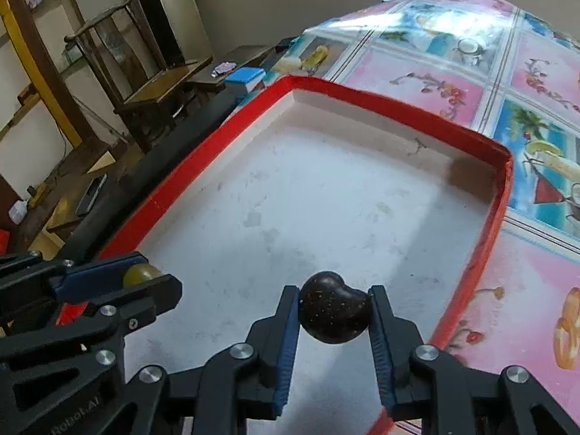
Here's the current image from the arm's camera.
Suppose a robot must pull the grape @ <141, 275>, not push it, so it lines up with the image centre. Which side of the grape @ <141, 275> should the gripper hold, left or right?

right

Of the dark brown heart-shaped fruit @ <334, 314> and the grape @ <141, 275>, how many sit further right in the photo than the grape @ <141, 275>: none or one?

one

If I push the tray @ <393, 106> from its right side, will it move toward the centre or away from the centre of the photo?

toward the centre

